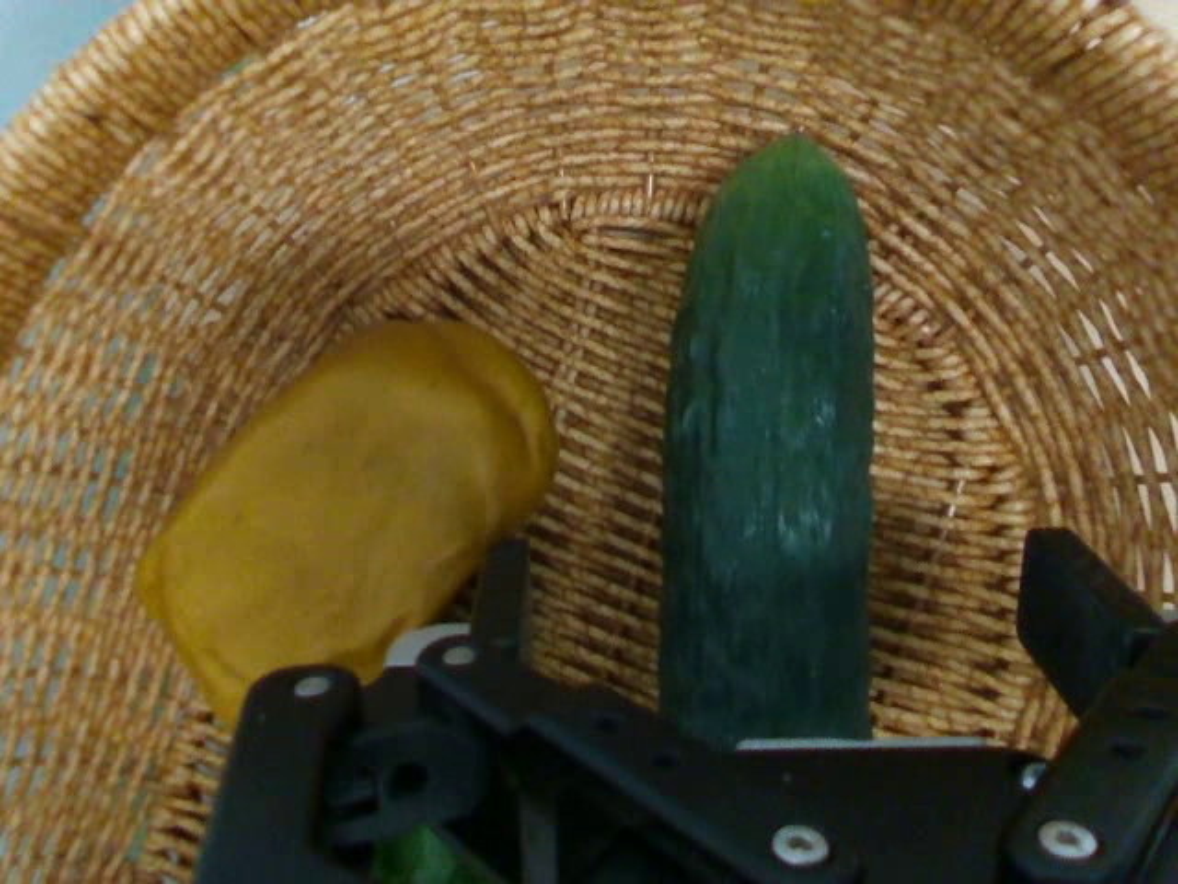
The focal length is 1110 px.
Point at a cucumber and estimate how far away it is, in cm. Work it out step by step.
Pixel: (770, 404)
Endpoints: (666, 440), (872, 443)
Size in the image = √((872 − 666)² + (443 − 440)²) = 206 px
Actual size ≈ 3.9 cm
Distance from the camera = focal length × actual size / size in the image = 1110 × 3.9 / 206 = 21.0 cm
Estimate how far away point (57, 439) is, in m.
0.235
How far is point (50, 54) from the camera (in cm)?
26.8
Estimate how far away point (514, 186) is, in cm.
24.7
